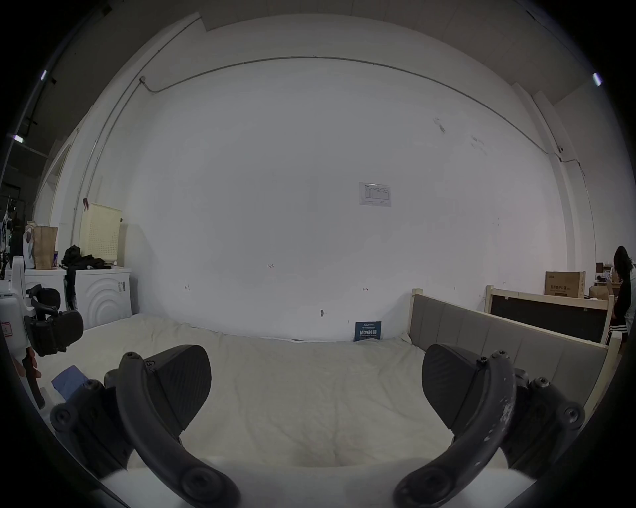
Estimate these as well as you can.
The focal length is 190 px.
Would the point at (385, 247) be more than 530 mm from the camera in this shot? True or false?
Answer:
true
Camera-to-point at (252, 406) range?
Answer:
approximately 459 mm
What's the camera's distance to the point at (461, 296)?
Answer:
approximately 1178 mm
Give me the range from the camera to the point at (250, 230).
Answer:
approximately 1179 mm
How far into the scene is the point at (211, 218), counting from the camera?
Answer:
approximately 1178 mm
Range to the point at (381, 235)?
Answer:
approximately 1194 mm
